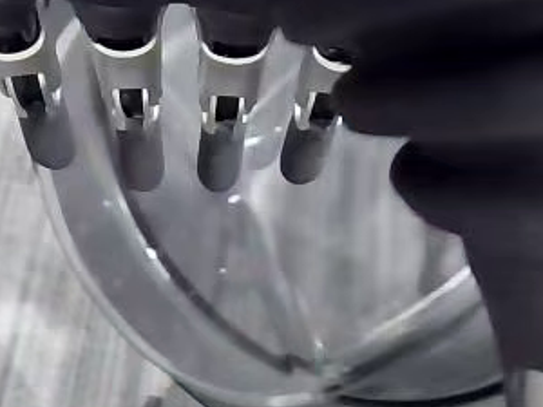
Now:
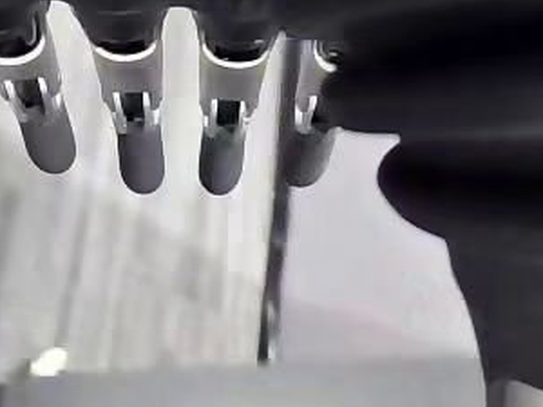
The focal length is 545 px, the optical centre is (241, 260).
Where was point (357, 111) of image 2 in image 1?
on the gripper
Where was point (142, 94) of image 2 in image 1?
on the gripper
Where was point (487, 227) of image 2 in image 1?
on the gripper
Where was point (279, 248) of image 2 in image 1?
hidden
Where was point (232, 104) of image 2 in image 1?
on the gripper
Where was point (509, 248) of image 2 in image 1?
on the gripper
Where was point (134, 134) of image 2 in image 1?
on the gripper
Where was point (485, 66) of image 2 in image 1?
on the gripper
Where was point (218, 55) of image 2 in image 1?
on the gripper
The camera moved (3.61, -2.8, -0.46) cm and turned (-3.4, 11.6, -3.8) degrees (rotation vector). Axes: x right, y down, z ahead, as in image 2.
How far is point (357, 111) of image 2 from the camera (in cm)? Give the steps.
Same point in image 1: it moves with the camera, so can't triangulate
Depth by eye ≈ 7.2 cm
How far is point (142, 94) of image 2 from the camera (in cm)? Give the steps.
Same point in image 1: it moves with the camera, so can't triangulate
Depth by eye ≈ 15.5 cm
